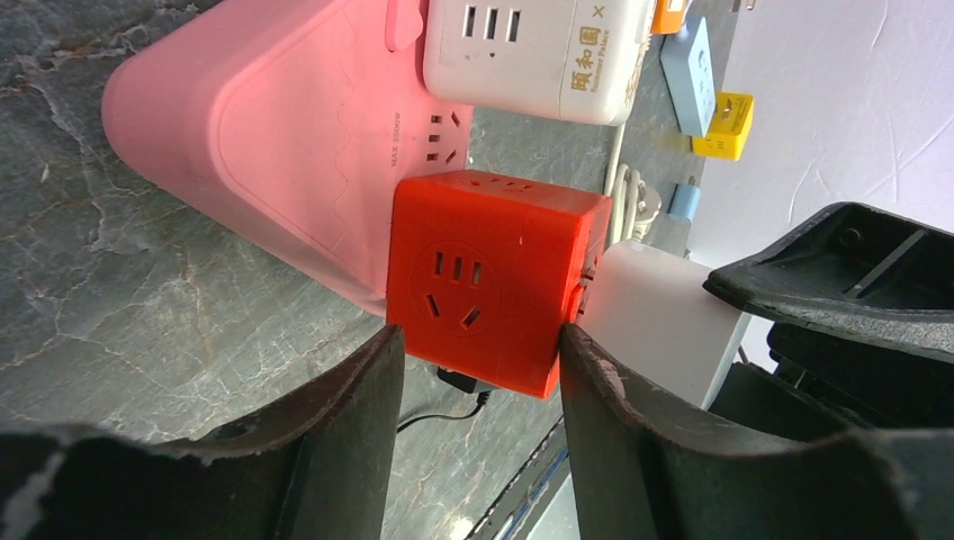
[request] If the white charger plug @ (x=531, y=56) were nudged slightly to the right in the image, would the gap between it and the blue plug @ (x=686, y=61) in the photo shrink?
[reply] yes
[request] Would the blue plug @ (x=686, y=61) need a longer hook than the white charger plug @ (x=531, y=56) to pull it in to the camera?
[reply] yes
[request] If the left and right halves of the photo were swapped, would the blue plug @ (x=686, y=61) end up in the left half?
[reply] yes
